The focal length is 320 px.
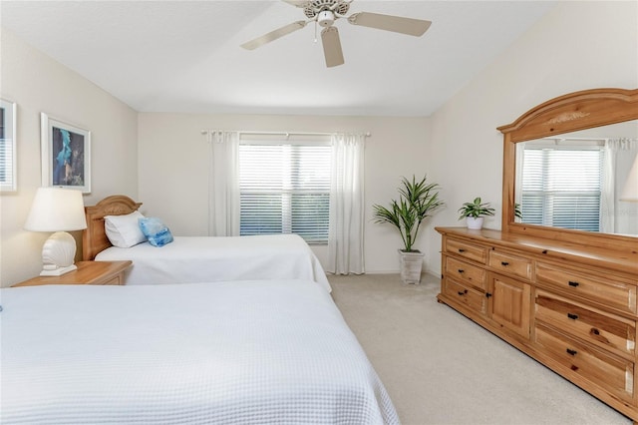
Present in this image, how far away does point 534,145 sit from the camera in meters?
3.08

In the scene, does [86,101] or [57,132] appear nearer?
[57,132]

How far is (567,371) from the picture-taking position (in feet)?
7.02

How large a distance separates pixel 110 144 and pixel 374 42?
320cm

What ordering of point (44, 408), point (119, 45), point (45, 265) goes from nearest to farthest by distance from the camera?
1. point (44, 408)
2. point (45, 265)
3. point (119, 45)

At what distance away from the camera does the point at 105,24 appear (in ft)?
8.19

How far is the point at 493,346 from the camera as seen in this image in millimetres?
2643

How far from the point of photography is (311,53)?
343 cm

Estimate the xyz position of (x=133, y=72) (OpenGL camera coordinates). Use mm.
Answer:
(-1946, 1466, -3355)

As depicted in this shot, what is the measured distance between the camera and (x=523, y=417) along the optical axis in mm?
1818

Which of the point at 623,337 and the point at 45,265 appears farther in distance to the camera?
the point at 45,265

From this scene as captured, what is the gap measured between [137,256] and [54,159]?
1.05 metres

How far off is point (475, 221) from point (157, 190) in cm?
425

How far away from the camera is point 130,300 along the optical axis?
5.37ft

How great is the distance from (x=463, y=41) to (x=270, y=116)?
2.66 metres

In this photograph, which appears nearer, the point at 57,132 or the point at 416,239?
the point at 57,132

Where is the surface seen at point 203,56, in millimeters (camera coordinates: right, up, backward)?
(-1230, 1667, -3426)

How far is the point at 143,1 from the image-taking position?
238cm

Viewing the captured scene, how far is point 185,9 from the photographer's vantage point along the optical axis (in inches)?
101

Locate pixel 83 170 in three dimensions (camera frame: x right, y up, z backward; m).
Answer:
(-2.33, 0.42, -3.16)

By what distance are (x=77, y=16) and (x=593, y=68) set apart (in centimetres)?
403

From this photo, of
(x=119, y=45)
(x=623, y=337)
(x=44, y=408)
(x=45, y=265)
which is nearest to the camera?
(x=44, y=408)

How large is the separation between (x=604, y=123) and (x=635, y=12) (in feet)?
2.59
